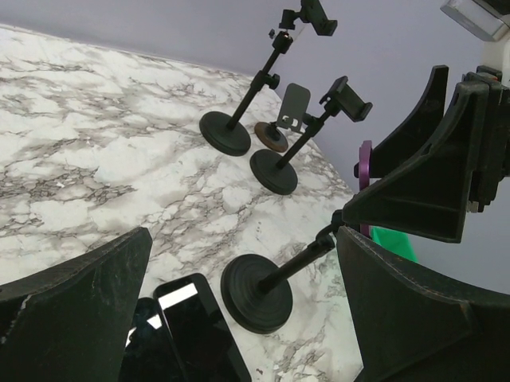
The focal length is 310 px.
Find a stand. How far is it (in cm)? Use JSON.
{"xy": [272, 169], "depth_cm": 62.8}
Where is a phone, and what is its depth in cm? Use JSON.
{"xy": [208, 352], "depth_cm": 34.5}
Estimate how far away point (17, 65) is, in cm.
44.7
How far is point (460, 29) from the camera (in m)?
0.641
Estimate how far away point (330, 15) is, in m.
0.815
